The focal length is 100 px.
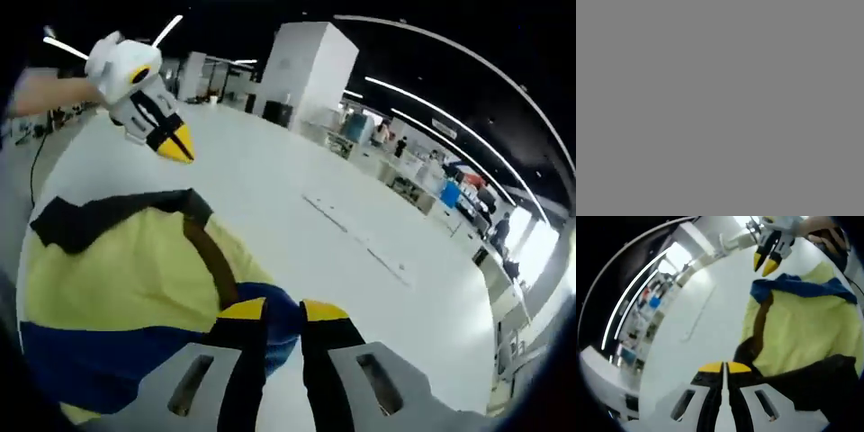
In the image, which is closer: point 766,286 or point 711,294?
point 766,286

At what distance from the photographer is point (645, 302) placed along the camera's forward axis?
3759 mm

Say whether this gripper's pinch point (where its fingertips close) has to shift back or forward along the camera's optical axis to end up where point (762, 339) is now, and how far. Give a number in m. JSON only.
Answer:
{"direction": "forward", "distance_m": 0.057}

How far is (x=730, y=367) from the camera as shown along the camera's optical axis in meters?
0.091

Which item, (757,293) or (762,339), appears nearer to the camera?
(762,339)

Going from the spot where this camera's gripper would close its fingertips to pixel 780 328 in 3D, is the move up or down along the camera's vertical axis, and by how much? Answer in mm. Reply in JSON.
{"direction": "up", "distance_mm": 35}

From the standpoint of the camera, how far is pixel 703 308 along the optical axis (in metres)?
0.391

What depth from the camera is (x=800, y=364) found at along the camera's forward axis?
0.350ft

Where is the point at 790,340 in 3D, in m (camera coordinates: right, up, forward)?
(0.124, -0.035, 0.144)

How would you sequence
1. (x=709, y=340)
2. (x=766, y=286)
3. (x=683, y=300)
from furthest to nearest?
(x=683, y=300) → (x=709, y=340) → (x=766, y=286)

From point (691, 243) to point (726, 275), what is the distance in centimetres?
410.7

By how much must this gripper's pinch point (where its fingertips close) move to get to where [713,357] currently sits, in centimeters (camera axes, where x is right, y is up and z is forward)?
(-2.5, -4.4, 10.9)

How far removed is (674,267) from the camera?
412.9cm

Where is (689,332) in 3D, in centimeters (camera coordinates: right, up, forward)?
(-13.5, -4.2, 36.2)

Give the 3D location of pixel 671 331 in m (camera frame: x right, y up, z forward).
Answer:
(-0.293, -0.055, 0.483)

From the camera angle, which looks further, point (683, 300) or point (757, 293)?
point (683, 300)

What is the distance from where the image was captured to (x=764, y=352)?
0.165 metres

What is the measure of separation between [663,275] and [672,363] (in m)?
4.661

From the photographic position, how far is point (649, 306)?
1.672 meters

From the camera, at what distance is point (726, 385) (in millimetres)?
172

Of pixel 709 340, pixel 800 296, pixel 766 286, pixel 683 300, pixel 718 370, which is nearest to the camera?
pixel 718 370

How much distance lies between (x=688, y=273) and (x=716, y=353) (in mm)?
3094

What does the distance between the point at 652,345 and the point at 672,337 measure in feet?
1.318

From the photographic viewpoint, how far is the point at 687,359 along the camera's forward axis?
28.5cm

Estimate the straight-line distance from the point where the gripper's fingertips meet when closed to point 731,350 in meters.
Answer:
0.095

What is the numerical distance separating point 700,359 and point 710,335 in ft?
0.257

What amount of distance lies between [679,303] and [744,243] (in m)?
2.046
